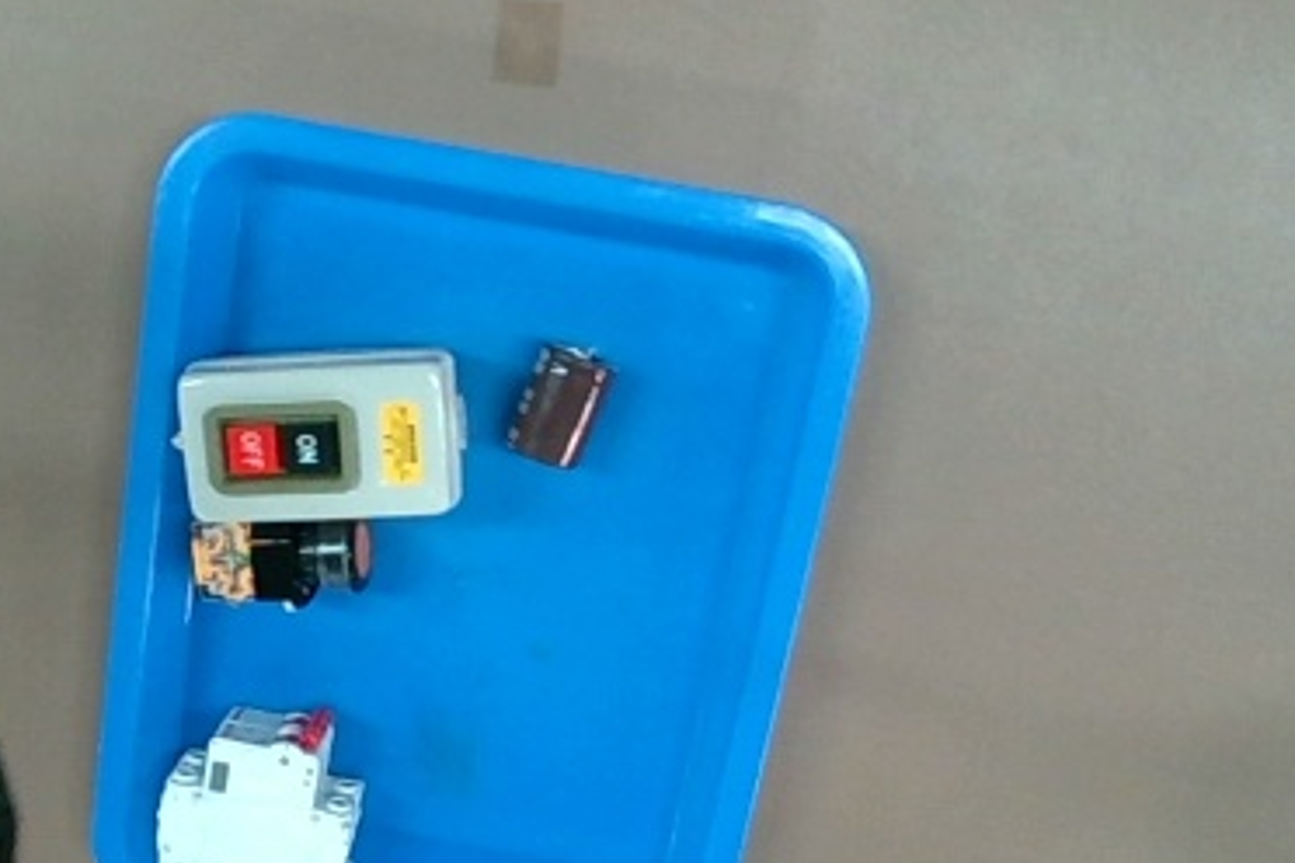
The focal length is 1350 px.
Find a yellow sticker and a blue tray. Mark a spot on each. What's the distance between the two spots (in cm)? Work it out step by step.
Yellow sticker: pixel (402, 419), depth ~ 48.4 cm
Blue tray: pixel (548, 680), depth ~ 56.0 cm
Gap across the image ~ 11.7 cm
Depth gap = 56.0 - 48.4 = 7.6 cm
Distance = sqrt(gap across the image**2 + depth gap**2) = sqrt(11.7**2 + 7.6**2) = 14.0 cm
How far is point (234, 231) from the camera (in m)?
0.520
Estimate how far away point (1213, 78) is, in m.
0.481
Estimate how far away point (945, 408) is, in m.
0.518
